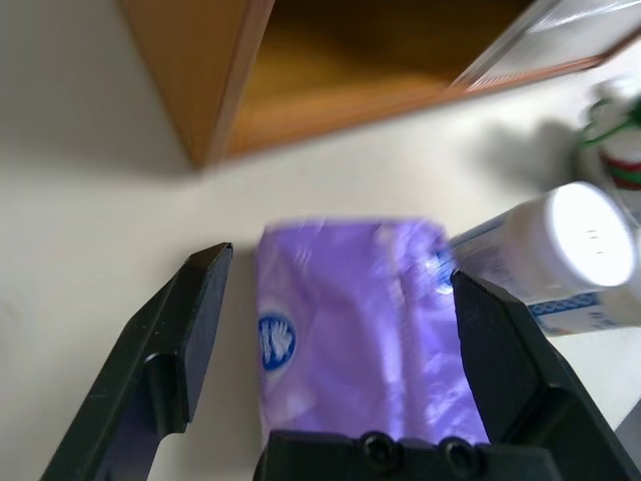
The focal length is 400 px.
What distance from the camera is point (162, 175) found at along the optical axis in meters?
0.196

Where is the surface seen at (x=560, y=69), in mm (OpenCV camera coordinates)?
(234, -169, 378)

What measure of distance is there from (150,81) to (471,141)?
23.2 cm

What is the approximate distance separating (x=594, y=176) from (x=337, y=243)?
261 millimetres

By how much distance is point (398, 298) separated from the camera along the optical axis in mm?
177

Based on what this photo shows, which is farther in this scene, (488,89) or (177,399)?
(488,89)

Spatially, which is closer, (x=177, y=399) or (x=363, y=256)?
(x=177, y=399)

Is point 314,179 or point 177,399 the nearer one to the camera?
point 177,399

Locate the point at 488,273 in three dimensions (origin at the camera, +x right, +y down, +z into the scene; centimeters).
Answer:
(8.7, 1.5, 20.2)

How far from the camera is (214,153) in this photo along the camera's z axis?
0.191 meters

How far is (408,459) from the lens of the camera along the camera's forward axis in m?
0.060

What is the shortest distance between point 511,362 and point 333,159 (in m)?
0.185

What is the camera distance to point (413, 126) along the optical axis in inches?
11.22

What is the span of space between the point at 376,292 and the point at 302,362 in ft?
0.144

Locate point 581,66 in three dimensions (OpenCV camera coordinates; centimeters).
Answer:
(27.1, -18.3, 40.2)

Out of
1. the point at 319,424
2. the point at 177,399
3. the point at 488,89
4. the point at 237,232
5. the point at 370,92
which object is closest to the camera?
the point at 177,399

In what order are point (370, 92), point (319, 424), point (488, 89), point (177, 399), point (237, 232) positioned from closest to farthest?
1. point (177, 399)
2. point (319, 424)
3. point (237, 232)
4. point (370, 92)
5. point (488, 89)

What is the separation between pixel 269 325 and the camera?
163mm

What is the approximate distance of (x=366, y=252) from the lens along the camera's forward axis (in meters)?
0.186

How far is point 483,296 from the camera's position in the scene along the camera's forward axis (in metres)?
0.094

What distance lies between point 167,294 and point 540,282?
169mm

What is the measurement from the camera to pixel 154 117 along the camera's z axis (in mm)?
204
